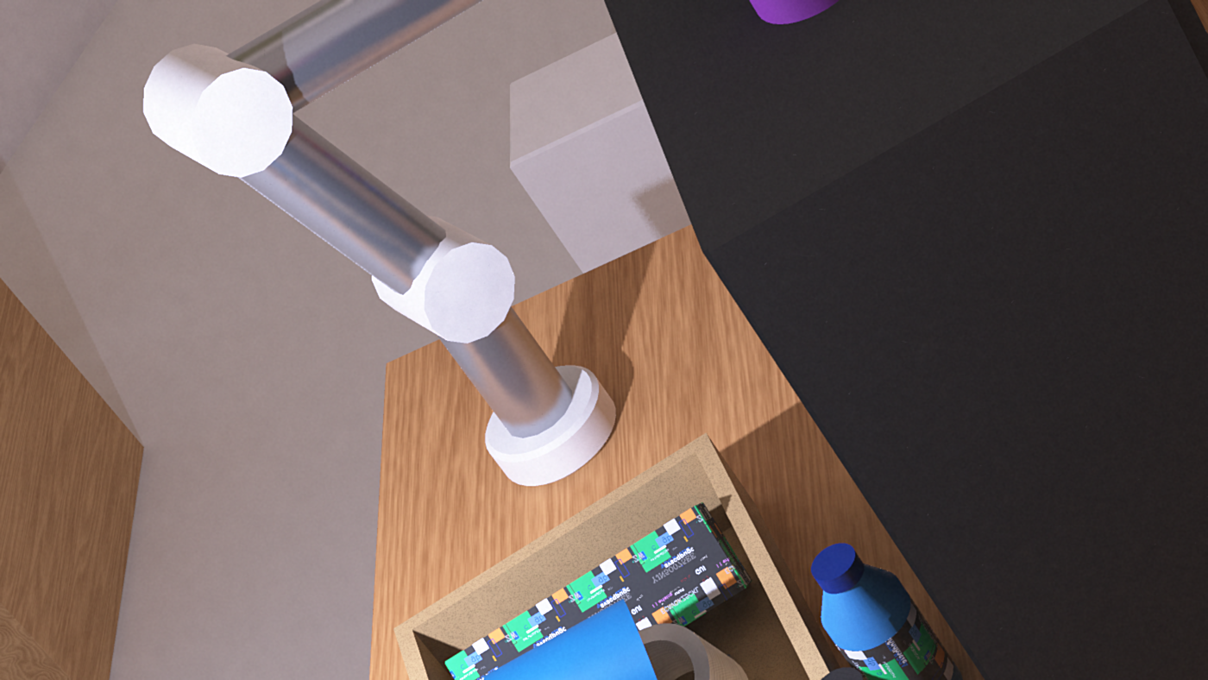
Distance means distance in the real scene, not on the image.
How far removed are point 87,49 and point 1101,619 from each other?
11.332ft

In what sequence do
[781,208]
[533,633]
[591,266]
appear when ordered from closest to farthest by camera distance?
[781,208], [533,633], [591,266]

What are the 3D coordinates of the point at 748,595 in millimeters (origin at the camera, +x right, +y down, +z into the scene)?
(99, 175, 2077)

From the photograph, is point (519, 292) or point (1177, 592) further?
point (519, 292)

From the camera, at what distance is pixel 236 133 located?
2056 mm

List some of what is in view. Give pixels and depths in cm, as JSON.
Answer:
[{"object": "box", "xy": [638, 576], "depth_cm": 202.2}]

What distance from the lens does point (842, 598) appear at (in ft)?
6.086

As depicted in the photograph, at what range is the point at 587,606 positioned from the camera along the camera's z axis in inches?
79.74

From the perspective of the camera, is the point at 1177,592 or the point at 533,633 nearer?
the point at 1177,592

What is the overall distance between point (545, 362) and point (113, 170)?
7.965 feet

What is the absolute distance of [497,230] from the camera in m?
3.902

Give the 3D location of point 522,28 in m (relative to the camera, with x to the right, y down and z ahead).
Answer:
(-0.115, -0.439, 4.255)

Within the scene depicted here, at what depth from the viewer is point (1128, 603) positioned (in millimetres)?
1735

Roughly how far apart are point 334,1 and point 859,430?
635 millimetres

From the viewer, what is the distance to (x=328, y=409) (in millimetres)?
3799

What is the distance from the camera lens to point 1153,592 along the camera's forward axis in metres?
1.733

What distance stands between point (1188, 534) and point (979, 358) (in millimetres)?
188

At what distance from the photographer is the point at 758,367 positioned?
2262 millimetres
